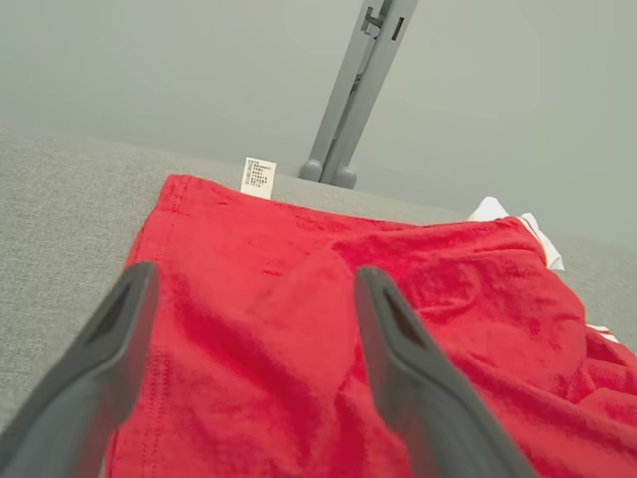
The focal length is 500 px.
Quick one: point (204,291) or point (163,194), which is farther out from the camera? point (163,194)
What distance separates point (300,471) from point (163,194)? 229 mm
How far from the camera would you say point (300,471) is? 214 mm
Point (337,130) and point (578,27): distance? 406 mm
